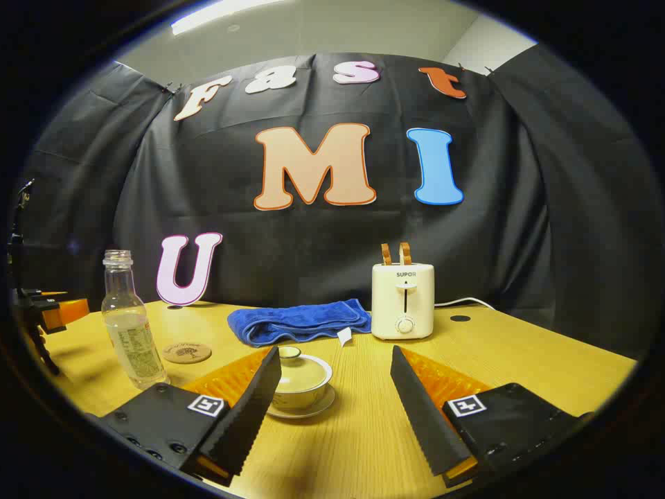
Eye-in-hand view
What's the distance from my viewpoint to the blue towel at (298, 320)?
507 mm
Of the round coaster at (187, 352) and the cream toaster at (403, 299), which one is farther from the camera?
the cream toaster
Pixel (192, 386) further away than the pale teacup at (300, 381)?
no
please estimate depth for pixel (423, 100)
636 mm
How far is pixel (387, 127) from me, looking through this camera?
648 mm
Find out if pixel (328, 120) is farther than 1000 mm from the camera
no
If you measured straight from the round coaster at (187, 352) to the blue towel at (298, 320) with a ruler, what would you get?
276 mm
